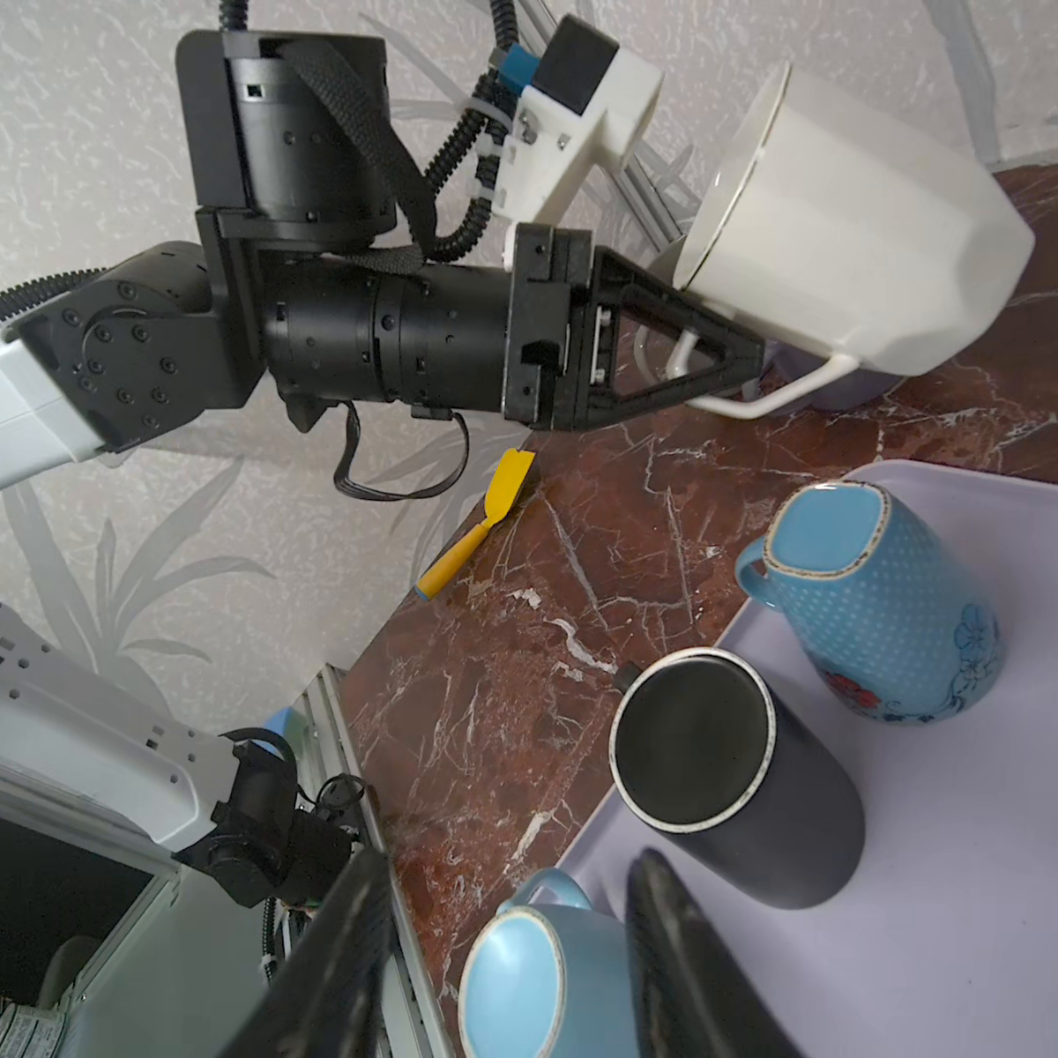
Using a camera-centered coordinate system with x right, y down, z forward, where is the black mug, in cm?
(9.2, 9.2, 24.0)
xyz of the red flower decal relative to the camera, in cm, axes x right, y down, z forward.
(17.2, 7.2, 28.9)
